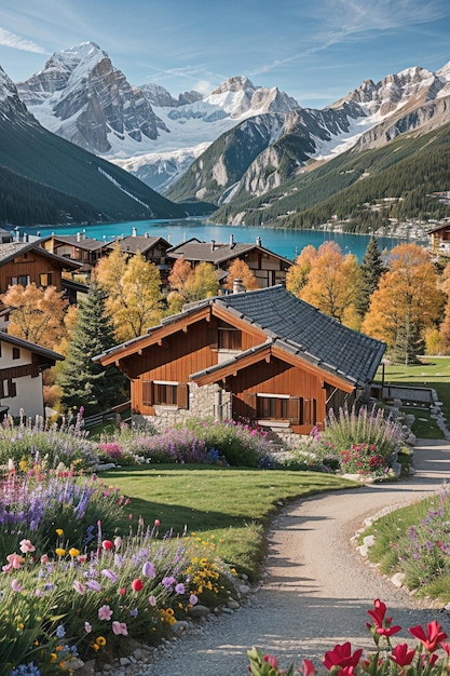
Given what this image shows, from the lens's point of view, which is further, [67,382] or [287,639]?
[67,382]

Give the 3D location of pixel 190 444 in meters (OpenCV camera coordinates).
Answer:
(-0.97, 2.99, 18.70)

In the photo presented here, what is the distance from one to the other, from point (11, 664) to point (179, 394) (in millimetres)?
20838

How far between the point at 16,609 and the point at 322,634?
10.9 ft

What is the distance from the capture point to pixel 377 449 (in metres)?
18.5

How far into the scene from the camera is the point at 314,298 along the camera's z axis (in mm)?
74312

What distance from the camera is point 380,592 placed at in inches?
348

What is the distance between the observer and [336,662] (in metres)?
3.94

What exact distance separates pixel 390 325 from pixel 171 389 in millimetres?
42097

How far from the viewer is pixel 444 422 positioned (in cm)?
2752

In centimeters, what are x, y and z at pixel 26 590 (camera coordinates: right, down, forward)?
(-176, 224, 591)

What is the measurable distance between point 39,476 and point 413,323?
58.7 metres

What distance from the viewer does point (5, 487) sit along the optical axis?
846 centimetres

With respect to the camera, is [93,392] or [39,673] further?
[93,392]

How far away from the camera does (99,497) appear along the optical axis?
9555 millimetres

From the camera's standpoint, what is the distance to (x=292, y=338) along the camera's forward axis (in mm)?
24594

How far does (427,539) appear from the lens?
30.0 ft

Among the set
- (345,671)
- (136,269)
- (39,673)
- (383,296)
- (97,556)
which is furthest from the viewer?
(383,296)

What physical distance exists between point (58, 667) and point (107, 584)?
1155mm

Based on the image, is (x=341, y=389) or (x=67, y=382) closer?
(x=341, y=389)

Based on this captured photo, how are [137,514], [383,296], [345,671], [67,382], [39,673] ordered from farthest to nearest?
[383,296] > [67,382] > [137,514] > [39,673] > [345,671]

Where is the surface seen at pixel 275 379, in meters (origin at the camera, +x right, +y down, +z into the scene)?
(1.82, 1.49, 23.91)

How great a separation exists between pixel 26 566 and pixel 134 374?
20.9 m
